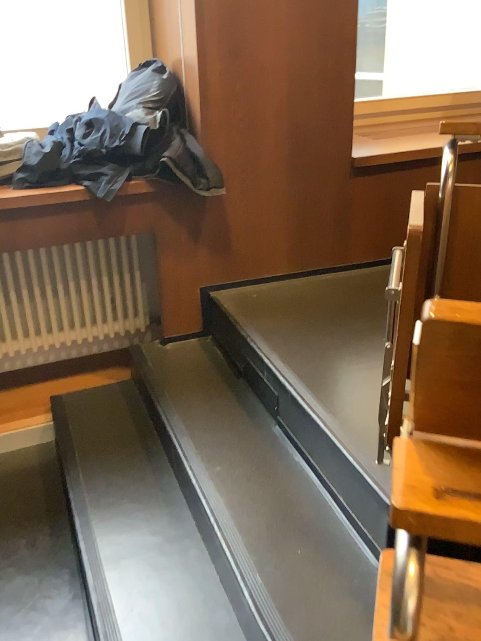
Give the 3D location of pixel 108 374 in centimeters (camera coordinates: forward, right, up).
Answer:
(273, -56, -23)

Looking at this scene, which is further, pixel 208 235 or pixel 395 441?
pixel 208 235

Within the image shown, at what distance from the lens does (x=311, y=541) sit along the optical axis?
5.19 feet

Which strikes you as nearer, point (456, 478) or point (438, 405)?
point (456, 478)

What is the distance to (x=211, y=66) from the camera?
215 cm

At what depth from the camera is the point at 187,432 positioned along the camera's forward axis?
1.99 m

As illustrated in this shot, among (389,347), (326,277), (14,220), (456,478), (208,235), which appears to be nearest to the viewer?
(456,478)

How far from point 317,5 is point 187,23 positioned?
1.53ft

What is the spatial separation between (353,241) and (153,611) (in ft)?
5.35

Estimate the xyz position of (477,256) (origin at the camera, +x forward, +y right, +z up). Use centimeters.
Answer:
(119, 44, 12)

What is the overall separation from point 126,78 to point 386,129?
4.32ft

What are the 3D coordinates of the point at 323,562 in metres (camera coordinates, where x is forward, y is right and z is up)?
(1.52, 0.19, -0.56)

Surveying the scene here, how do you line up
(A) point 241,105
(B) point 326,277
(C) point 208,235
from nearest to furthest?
(A) point 241,105 → (C) point 208,235 → (B) point 326,277

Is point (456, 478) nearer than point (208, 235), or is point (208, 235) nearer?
point (456, 478)

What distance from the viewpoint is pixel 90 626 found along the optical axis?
66.8 inches

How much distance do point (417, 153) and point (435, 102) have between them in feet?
3.16

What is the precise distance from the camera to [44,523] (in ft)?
6.85

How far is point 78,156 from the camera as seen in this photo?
216cm

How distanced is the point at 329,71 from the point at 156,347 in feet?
3.97

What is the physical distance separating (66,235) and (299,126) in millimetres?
925

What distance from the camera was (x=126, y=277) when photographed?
2655mm

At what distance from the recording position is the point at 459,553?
0.70 meters

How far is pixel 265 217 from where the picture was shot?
8.04 feet
